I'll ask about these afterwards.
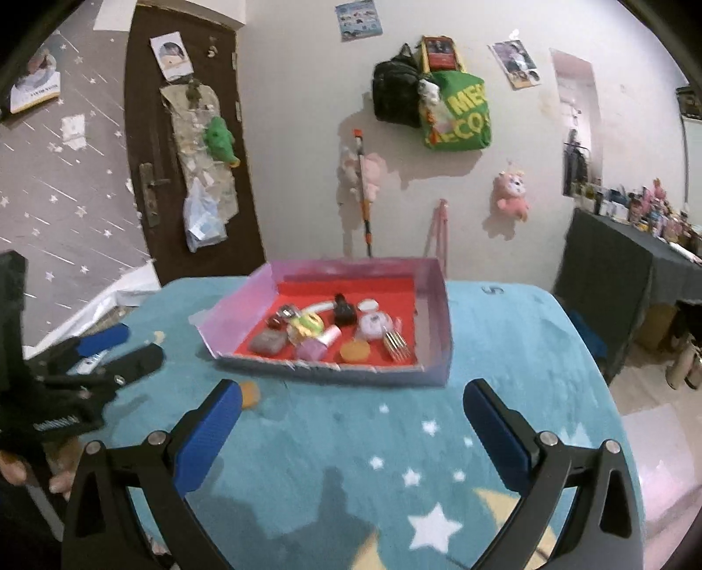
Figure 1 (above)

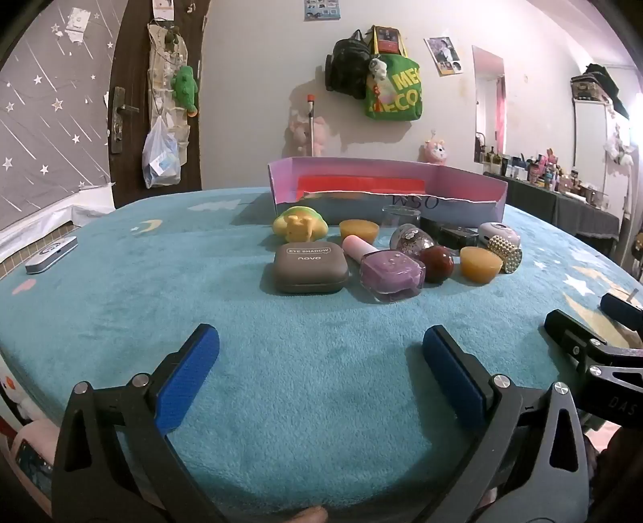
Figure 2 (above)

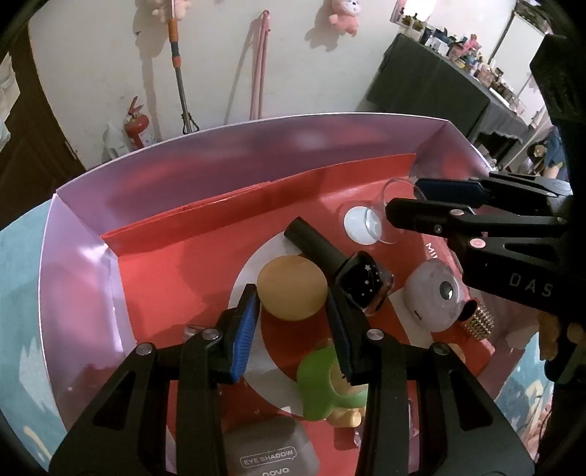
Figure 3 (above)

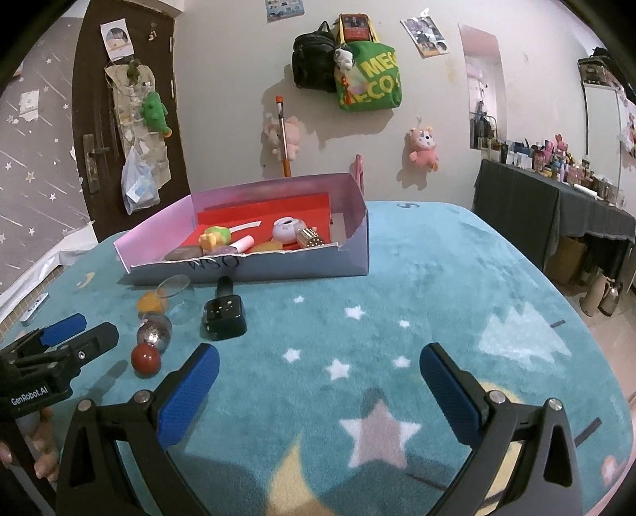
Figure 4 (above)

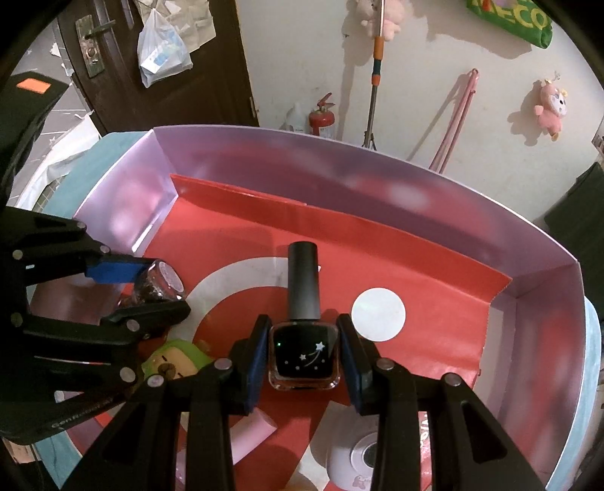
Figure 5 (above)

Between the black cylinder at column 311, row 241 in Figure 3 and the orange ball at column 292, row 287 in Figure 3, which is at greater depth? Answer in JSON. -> {"estimate": "black cylinder"}
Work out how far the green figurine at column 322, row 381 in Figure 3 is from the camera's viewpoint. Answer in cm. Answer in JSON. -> {"estimate_cm": 8.7}
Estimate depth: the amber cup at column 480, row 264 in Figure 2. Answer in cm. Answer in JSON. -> {"estimate_cm": 15.5}
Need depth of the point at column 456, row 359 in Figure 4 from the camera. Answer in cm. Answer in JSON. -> {"estimate_cm": 14.2}
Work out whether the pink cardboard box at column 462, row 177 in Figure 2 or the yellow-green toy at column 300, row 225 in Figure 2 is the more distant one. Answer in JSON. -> {"estimate": "pink cardboard box"}
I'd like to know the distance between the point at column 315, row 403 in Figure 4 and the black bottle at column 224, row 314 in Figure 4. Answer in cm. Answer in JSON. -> {"estimate_cm": 10.0}
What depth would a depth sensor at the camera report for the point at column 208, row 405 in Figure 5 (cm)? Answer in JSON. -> {"estimate_cm": 5.5}
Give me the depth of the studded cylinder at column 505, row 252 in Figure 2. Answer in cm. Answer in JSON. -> {"estimate_cm": 17.0}
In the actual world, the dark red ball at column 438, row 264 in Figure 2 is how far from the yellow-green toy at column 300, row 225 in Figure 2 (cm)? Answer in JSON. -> {"estimate_cm": 11.1}
